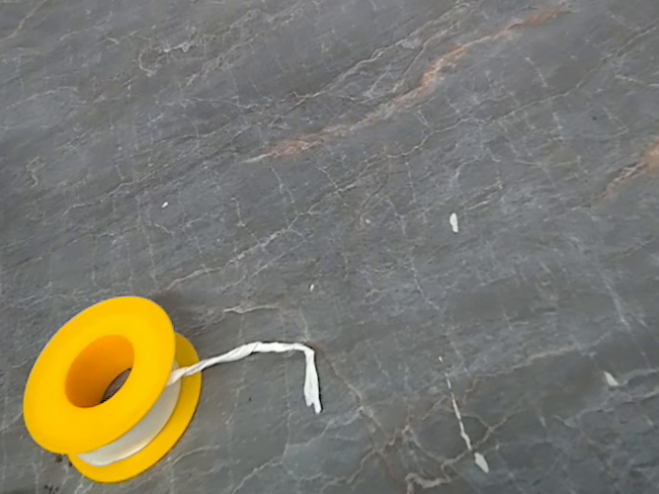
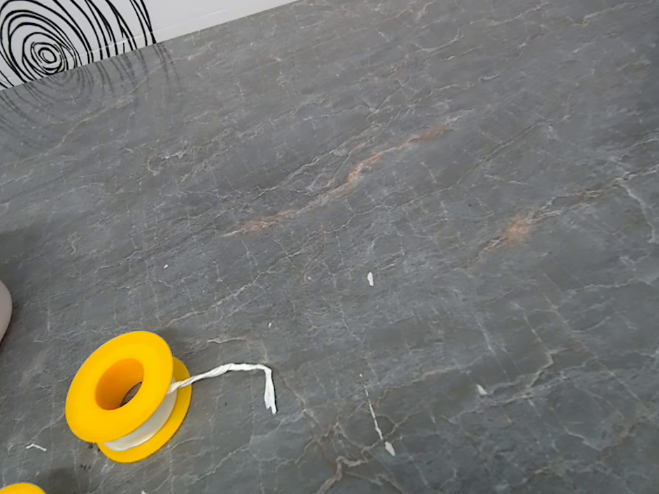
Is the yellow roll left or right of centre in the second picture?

left

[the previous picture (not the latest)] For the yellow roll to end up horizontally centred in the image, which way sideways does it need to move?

right

